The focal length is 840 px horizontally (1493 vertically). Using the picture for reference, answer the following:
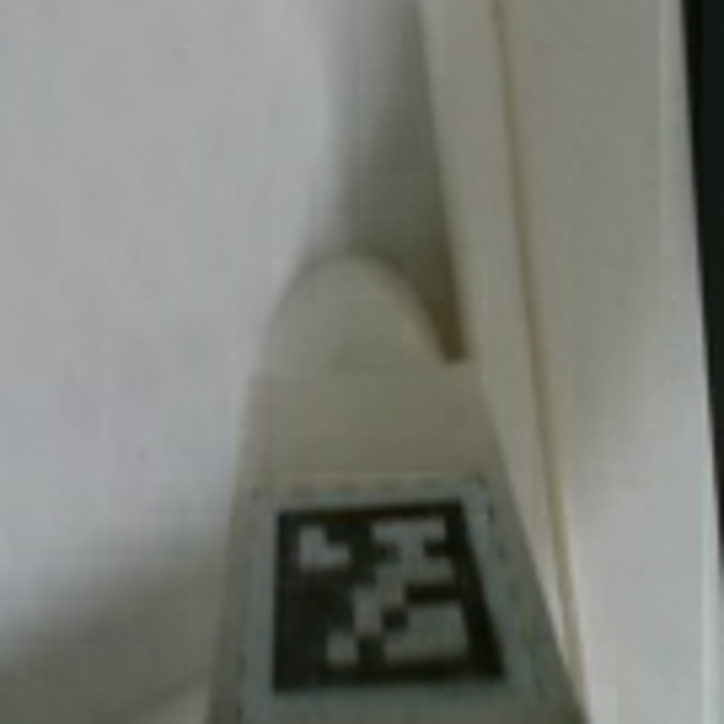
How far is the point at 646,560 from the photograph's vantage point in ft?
0.392

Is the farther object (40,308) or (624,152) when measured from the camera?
(40,308)

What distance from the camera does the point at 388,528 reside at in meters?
0.084

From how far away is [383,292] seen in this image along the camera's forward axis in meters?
0.127

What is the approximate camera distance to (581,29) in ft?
0.342

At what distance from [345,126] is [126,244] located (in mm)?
36

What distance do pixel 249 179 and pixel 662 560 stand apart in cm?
6.8

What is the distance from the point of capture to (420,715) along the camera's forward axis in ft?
0.222

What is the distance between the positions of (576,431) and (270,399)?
0.138 ft

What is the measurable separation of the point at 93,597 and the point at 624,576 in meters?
0.086

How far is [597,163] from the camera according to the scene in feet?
0.353

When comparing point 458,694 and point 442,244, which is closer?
point 458,694

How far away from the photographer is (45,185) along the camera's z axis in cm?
12.9

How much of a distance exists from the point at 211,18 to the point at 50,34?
0.078ft

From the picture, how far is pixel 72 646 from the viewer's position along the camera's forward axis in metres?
0.144

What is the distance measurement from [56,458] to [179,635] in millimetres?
27

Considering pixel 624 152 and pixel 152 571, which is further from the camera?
pixel 152 571

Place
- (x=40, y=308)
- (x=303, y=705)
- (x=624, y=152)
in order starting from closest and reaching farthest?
1. (x=303, y=705)
2. (x=624, y=152)
3. (x=40, y=308)

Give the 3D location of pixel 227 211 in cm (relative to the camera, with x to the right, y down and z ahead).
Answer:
(-2.1, -1.3, 13.1)

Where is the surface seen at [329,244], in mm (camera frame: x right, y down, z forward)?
(-5, -11, 134)

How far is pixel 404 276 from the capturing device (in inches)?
5.30

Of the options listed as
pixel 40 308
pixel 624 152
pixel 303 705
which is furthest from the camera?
pixel 40 308

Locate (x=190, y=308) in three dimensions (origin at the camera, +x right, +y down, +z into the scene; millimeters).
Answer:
(-27, -5, 134)
